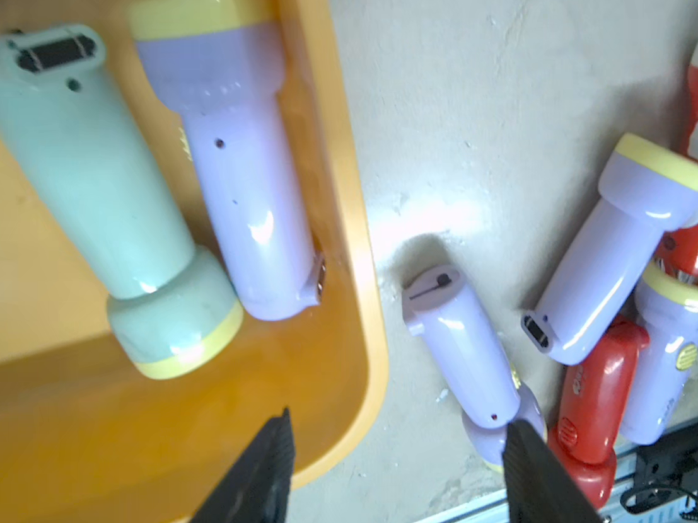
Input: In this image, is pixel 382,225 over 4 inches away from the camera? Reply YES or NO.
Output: YES
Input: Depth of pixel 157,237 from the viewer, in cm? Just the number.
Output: 15.6
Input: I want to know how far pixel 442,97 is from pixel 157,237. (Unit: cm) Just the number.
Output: 12.6
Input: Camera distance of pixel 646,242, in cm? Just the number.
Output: 19.7
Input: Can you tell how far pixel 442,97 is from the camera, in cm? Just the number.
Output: 18.2
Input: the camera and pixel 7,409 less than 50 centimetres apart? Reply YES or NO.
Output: YES
